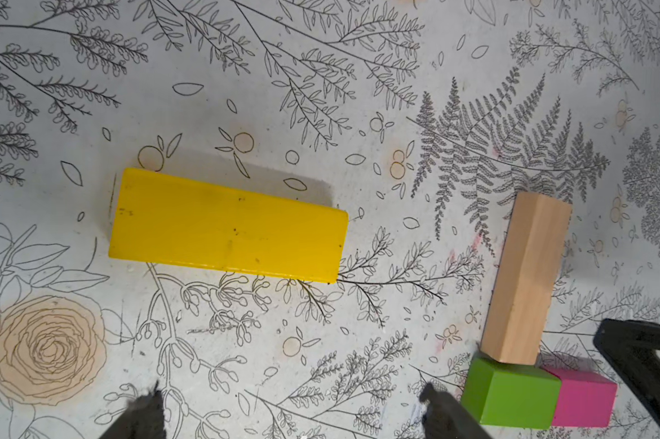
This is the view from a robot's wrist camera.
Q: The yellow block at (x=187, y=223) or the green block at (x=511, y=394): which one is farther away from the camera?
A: green block
